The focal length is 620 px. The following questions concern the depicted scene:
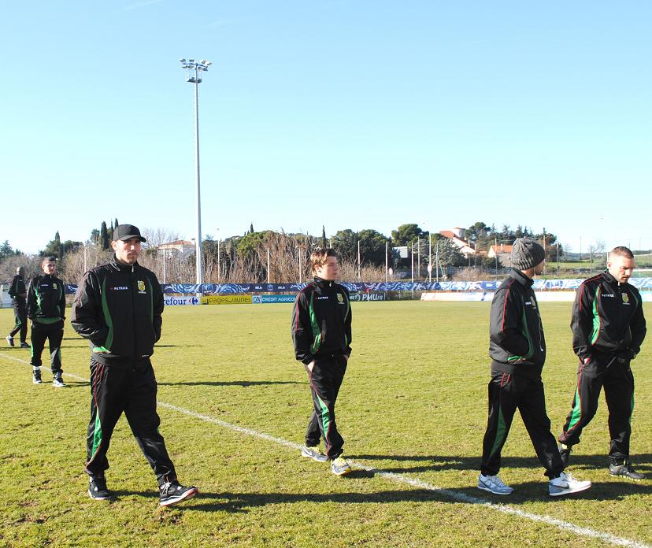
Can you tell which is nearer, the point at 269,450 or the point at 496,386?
the point at 496,386

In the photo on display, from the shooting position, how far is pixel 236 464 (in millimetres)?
6082

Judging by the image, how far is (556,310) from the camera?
36.1 meters

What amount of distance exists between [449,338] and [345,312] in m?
13.7

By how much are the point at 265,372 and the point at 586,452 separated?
7.01 meters

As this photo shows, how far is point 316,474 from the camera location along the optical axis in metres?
5.78

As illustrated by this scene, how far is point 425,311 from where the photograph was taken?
3750 cm

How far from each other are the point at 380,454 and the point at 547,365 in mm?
7610

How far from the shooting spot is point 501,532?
4.45 meters

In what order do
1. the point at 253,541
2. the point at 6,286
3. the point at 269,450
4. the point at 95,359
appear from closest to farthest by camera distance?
the point at 253,541 → the point at 95,359 → the point at 269,450 → the point at 6,286

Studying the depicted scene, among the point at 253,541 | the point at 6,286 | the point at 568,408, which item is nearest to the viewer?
the point at 253,541

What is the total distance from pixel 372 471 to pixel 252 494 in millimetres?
1229

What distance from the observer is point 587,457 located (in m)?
6.30

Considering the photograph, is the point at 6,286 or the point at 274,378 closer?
the point at 274,378

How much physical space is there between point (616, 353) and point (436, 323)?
2066 cm

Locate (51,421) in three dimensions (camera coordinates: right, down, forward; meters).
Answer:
(-3.55, 1.91, 7.99)

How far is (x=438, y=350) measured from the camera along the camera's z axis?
15688mm

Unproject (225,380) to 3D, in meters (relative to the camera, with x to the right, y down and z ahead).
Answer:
(-1.83, 1.94, 11.23)

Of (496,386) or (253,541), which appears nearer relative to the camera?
(253,541)

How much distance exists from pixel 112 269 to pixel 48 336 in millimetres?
6882

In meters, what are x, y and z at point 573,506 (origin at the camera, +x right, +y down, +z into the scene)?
(1.97, 1.85, 4.91)

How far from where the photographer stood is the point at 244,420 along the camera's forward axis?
26.2ft

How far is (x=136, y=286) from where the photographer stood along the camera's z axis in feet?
17.0
